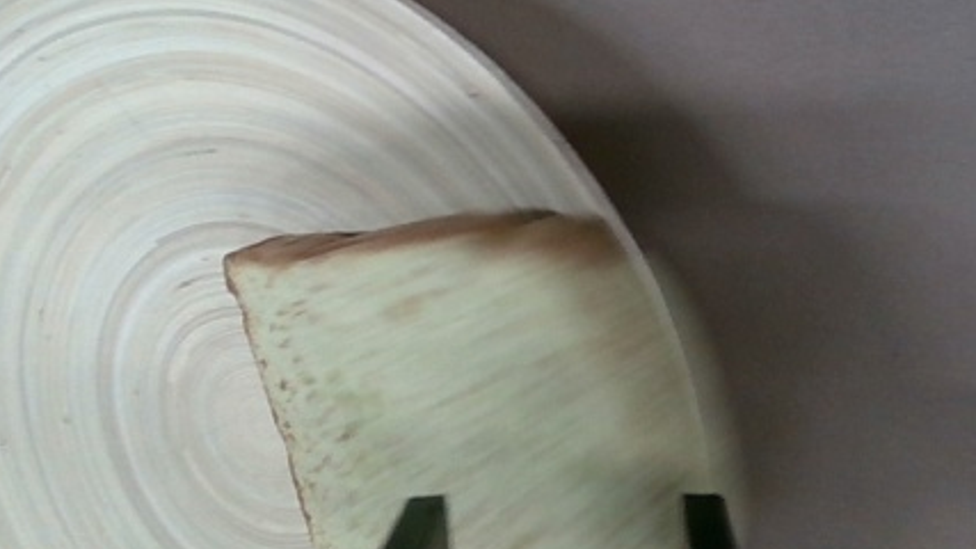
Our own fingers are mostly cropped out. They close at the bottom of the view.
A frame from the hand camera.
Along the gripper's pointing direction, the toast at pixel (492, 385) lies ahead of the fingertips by 17 millimetres.
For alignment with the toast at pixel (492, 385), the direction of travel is left.
